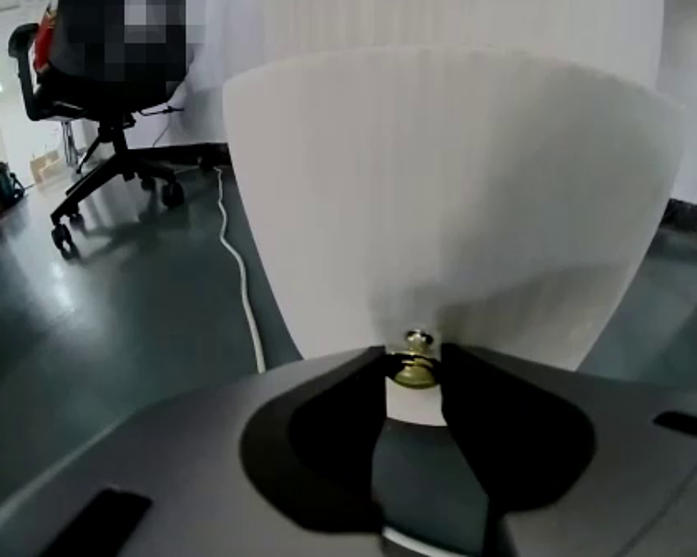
Compute the depth of point (191, 226) in camera coordinates.
(A) 309mm
(B) 583mm
(B) 583mm
Camera distance of point (221, 126)?
(A) 2845mm
(B) 1597mm
(C) 896mm
(C) 896mm
Give me the range from the camera to point (435, 450).
(A) 57mm
(B) 190mm
(C) 31mm
(D) 104mm
(B) 190mm
